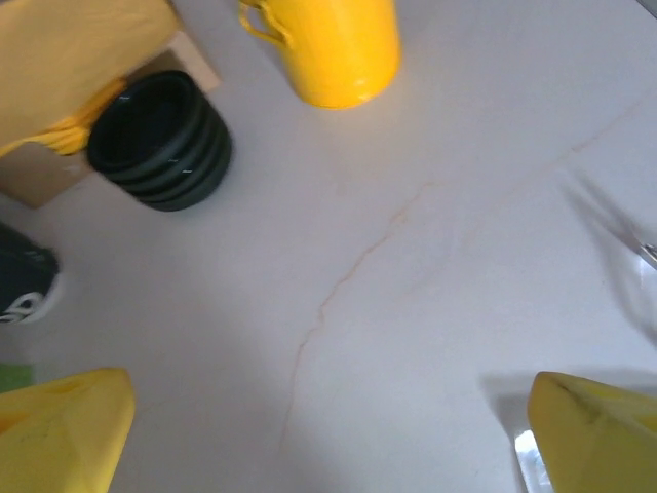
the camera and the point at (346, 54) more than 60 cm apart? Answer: no
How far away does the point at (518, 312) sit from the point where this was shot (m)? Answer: 0.218 m
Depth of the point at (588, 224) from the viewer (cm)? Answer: 22.4 cm
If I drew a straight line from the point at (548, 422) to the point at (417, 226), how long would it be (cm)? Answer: 17.3 cm
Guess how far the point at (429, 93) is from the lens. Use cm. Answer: 28.6 cm
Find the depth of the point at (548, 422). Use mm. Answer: 87 mm
